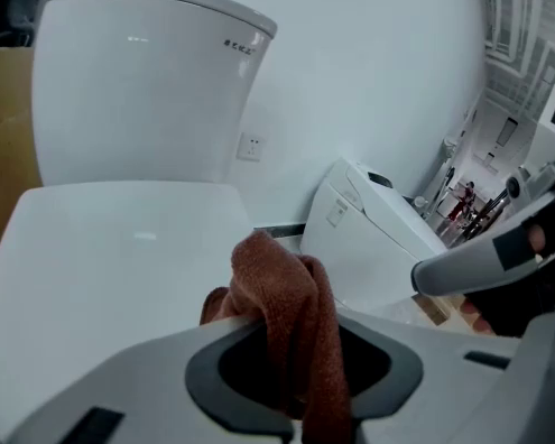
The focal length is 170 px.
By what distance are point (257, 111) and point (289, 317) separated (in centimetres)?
54.4

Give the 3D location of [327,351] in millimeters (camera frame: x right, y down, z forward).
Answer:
(21, 59, 62)

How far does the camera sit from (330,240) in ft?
2.21

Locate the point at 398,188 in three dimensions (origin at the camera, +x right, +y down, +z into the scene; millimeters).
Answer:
(1204, -350, 1427)

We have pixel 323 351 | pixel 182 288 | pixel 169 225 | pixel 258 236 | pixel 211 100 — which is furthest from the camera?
pixel 211 100

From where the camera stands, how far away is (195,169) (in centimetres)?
28.6

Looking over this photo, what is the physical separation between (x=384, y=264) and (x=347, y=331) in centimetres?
55.8

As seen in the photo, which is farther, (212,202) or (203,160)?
(203,160)

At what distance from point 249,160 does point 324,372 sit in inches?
23.00

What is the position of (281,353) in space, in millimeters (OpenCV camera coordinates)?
(0, 64, 70)

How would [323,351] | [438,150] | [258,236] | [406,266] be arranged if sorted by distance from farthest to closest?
[438,150] → [406,266] → [258,236] → [323,351]

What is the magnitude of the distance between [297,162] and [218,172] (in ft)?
1.40

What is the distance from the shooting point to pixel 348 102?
56.0cm

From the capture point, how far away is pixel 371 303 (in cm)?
59.8

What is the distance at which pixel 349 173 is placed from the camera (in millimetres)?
599

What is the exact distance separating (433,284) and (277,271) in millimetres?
97

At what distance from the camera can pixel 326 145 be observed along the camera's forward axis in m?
0.67

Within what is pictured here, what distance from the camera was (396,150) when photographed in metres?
0.95

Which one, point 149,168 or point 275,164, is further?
point 275,164

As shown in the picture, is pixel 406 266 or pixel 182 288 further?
pixel 406 266

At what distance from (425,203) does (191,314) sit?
7.712 feet

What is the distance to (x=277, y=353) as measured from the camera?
2.78 inches

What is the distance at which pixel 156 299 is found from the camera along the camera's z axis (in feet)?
0.45
